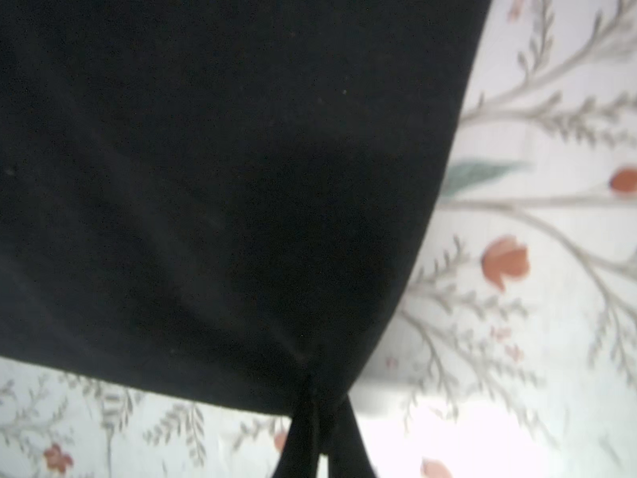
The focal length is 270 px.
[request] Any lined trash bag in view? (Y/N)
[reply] N.
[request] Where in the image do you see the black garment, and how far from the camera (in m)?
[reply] <186, 186>, 0.09 m
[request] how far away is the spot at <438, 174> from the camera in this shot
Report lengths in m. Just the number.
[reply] 0.09
